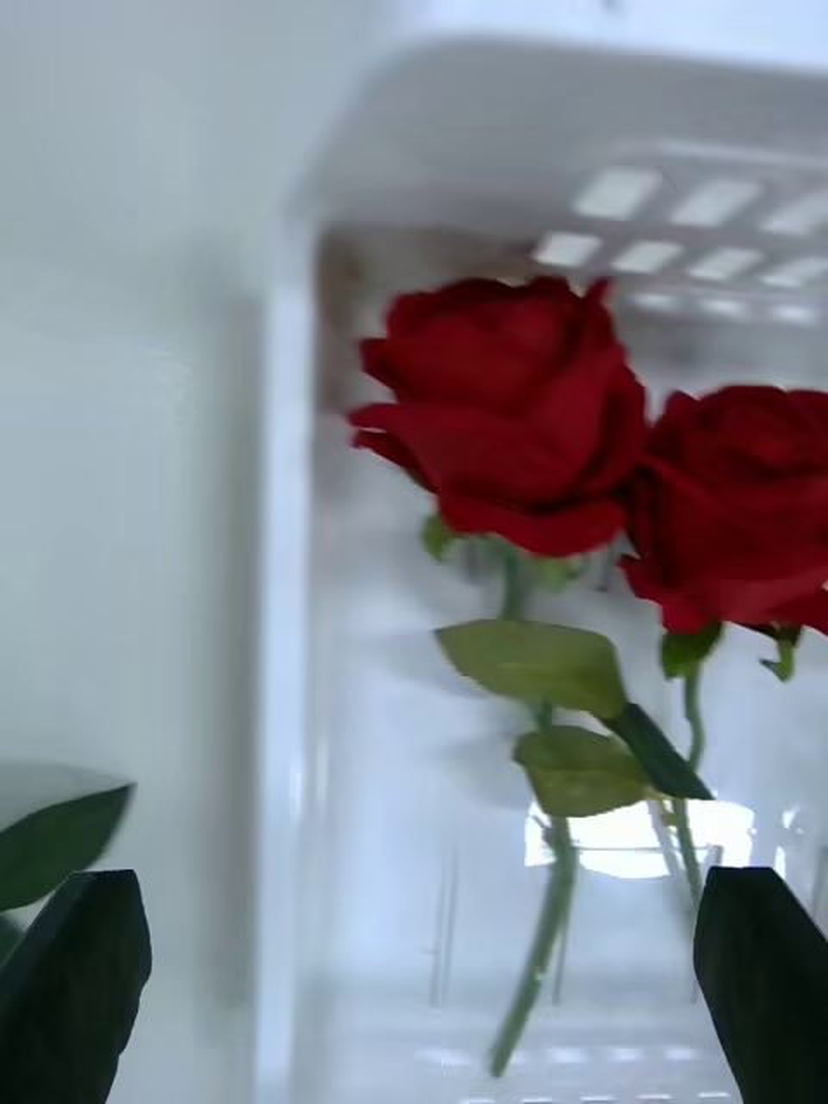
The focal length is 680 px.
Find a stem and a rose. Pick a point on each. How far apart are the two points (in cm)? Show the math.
Stem: pixel (561, 880), depth ≈ 27.0 cm
Rose: pixel (539, 416), depth ≈ 16.9 cm
Difference across the image ≈ 16.8 cm
Depth difference = 27.0 - 16.9 = 10.1 cm
Total distance = √(difference across the image² + depth difference²) = √(16.8² + 10.1²) = 19.6 cm
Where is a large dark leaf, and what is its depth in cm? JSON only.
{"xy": [33, 856], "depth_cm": 25.4}
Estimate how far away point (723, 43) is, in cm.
11.6
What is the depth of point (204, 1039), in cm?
28.3
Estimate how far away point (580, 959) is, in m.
0.28
